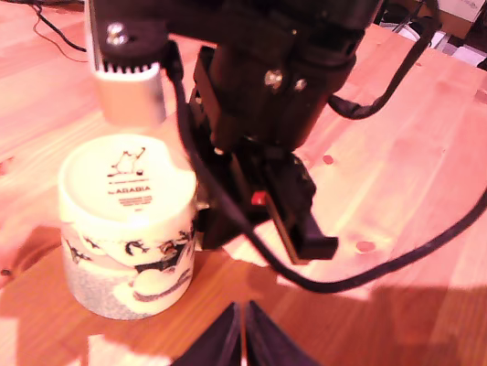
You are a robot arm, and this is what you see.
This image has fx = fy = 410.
I'd like to know the width of the cup. Reply in plain English. I'd estimate 6.8 centimeters.
Quick question, how long is the cup? Reply in plain English. Roughly 11.0 centimeters.
